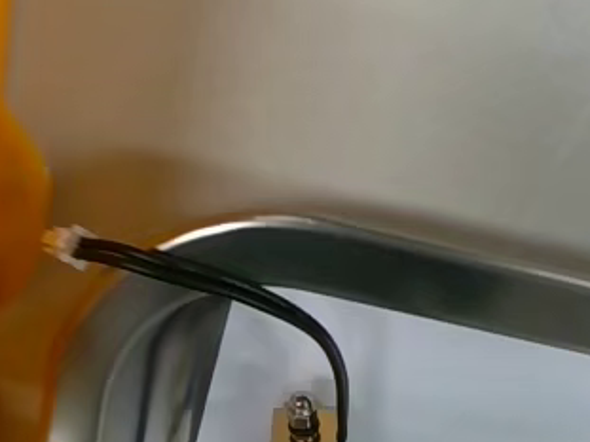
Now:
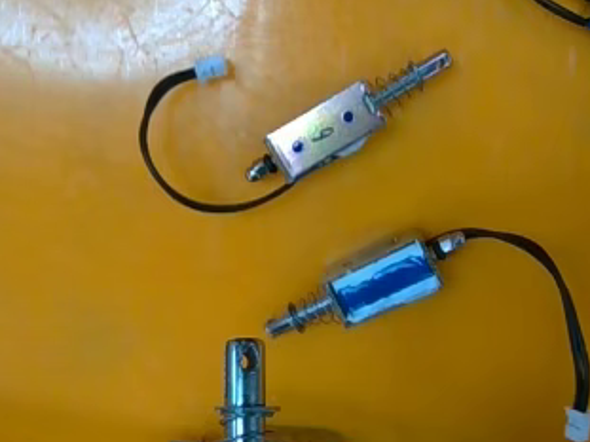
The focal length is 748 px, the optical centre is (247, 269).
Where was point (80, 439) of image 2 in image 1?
out of view
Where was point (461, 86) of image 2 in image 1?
out of view
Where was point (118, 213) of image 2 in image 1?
out of view
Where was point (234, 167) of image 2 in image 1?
out of view
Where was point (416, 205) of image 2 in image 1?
out of view
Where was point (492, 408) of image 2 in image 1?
out of view
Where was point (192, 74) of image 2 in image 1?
out of view
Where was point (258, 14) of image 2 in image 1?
out of view
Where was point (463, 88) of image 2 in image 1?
out of view
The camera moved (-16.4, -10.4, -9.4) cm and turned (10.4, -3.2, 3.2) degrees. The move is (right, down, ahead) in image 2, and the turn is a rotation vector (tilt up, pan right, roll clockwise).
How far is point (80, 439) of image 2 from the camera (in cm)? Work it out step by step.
Same point in image 1: out of view, so can't triangulate
Depth ≈ 23.9 cm
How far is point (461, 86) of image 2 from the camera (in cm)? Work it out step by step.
Same point in image 1: out of view, so can't triangulate
Depth ≈ 20.3 cm
